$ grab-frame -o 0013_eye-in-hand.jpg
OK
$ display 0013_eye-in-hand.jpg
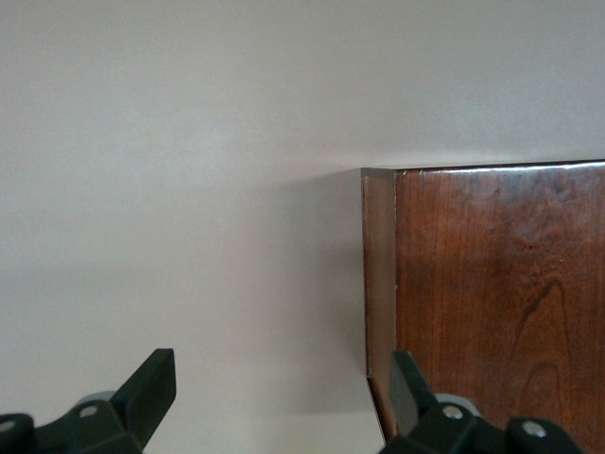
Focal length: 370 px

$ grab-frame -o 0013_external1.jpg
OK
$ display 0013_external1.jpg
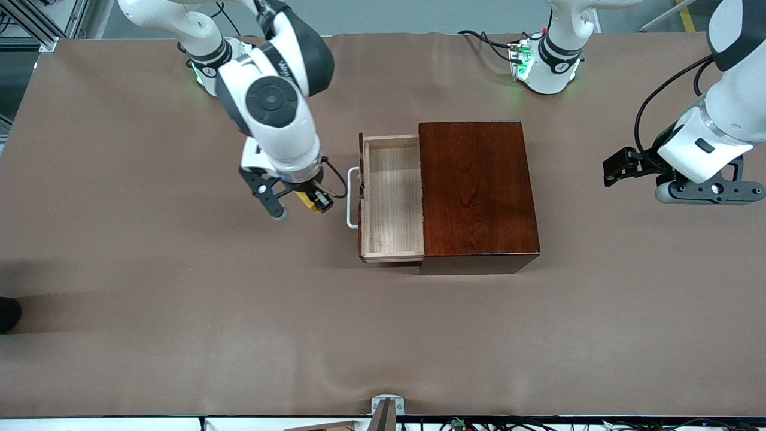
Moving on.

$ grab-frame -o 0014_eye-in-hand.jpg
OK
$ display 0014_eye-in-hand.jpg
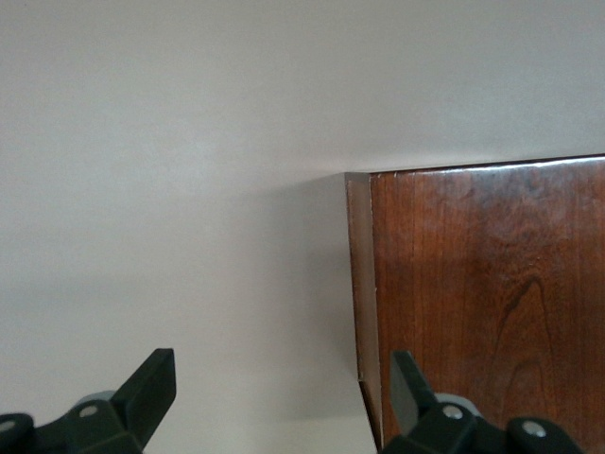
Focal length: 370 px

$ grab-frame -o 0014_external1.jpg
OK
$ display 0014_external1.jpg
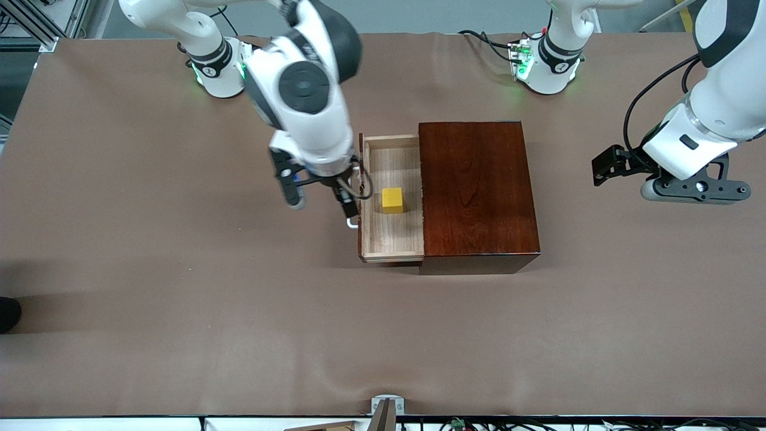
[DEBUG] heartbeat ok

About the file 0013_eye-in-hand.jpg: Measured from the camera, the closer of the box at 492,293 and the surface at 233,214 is the box at 492,293.
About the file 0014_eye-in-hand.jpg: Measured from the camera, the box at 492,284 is 36.2 centimeters away.
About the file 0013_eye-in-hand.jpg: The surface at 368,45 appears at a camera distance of 52.2 centimeters.
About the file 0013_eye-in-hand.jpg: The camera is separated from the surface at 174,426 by 62.7 centimeters.
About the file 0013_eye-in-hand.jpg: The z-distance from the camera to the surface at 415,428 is 9.7 centimeters.
